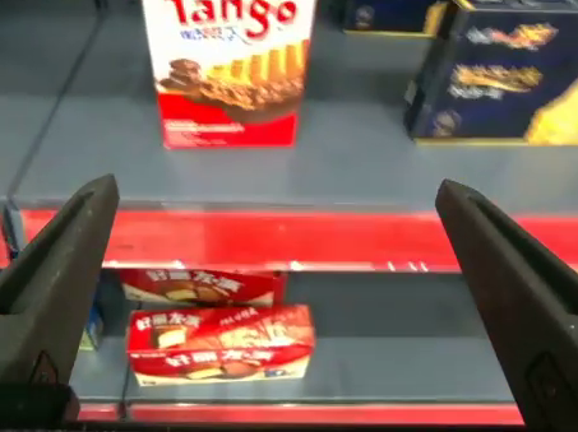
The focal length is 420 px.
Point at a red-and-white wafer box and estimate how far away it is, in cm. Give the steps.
Pixel: (226, 56)
Edge pixels: (151, 61), (308, 61)
Size in pixels = 308 - 151 = 157 px
Real size ≈ 10.1 cm
Depth = focal length * real size / size in pixels = 420 * 10.1 / 157 = 27.0 cm
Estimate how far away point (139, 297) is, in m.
0.67
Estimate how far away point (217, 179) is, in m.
0.30
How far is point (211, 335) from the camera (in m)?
0.53
